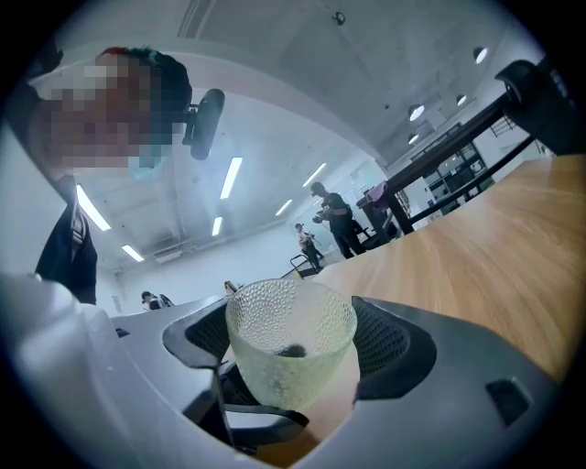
How far away from the viewer does the spot at pixel (x=183, y=200) sit (cm)? Looks like 310 cm.
I want to know how far the spot at pixel (x=189, y=243) is from the camera. In cm, please. The spot at pixel (x=189, y=243) sits about 459 cm away.
The spot at pixel (x=246, y=267) is how far from the camera (cm)? Its depth is about 571 cm.
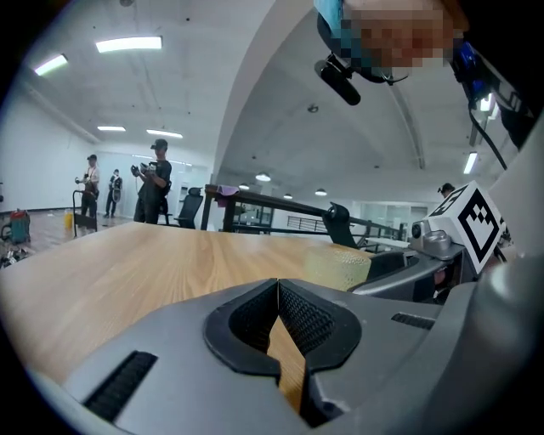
How far away from the viewer does the spot at pixel (x=242, y=245) sit (cm)? Looks like 49 cm.
I want to know how far the spot at pixel (x=184, y=217) is from the camera. In cm, please. The spot at pixel (x=184, y=217) sits about 182 cm away.
The spot at pixel (x=224, y=131) is how far from the camera (cm)? Its depth is about 193 cm.
